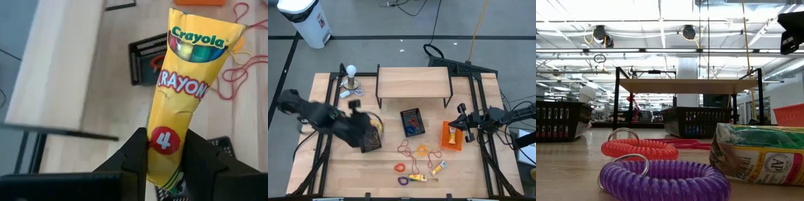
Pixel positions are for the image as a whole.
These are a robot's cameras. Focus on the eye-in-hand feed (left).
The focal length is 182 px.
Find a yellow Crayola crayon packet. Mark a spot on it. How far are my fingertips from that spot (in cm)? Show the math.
Where the fingertips would meet: at (162, 133), depth ≈ 11.0 cm
Yellow Crayola crayon packet: at (185, 95), depth ≈ 8.4 cm
Ahead = object depth - fingertip depth = 8.4 - 11.0 = -2.6 cm
Right of the fingertips ≈ 0.8 cm
Down from the fingertips ≈ -2.2 cm
Distance = sqrt(ahead^2 + right^2 + down^2) = sqrt((-2.6)^2 + 0.8^2 + (-2.2)^2) = 3.5 cm
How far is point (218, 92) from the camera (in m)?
0.399
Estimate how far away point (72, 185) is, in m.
0.036
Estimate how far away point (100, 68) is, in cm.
52.0
